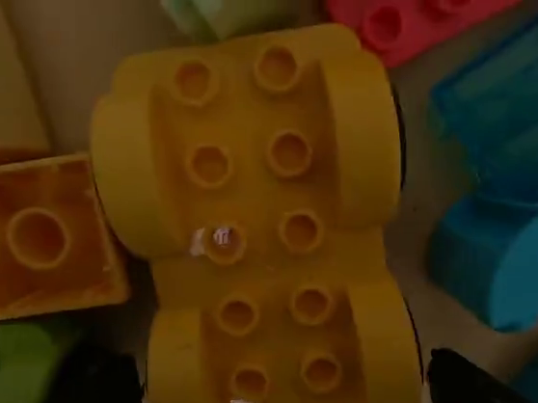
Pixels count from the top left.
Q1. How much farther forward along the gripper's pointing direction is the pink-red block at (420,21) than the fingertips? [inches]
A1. About 1.0 inches along the axis.

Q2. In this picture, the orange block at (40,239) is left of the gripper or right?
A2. Left, as far as I can tell.

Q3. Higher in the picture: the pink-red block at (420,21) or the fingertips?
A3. The pink-red block at (420,21) is higher in the picture.

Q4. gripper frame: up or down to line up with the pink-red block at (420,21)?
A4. Go up.

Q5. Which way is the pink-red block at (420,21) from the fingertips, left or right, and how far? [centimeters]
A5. It comes to 3.0 centimeters right.

